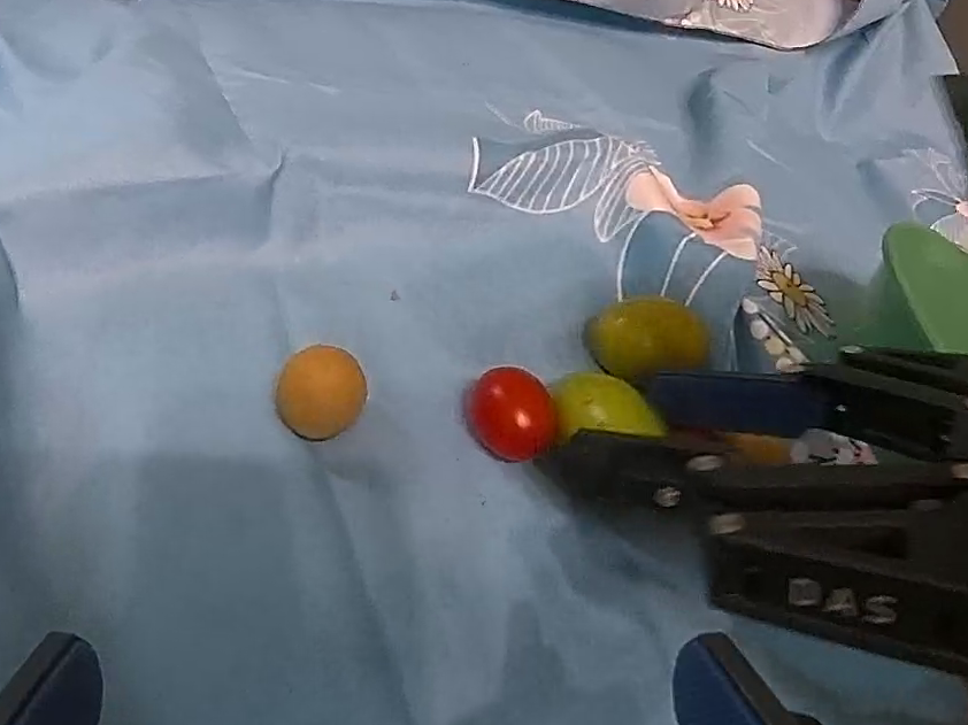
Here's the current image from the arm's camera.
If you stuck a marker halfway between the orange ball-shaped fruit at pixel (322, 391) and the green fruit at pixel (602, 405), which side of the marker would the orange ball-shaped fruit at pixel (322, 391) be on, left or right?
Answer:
left
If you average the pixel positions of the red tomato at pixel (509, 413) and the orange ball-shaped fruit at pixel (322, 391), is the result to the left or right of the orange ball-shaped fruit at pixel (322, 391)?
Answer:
right
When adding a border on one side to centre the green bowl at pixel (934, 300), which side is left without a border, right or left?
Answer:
left
